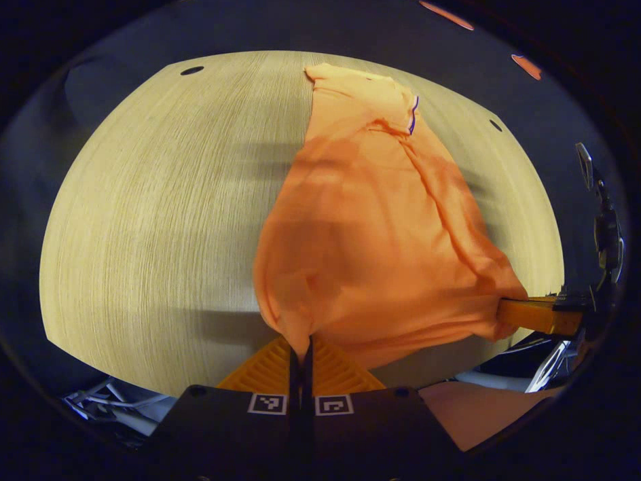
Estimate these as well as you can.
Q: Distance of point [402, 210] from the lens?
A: 198 mm.
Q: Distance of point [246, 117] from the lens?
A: 213 mm.
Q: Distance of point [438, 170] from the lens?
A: 229 mm.
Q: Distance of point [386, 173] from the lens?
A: 211 mm.
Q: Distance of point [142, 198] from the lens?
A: 163 mm.
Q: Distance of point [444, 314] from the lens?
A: 170 mm.
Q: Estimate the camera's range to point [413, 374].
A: 161 mm.
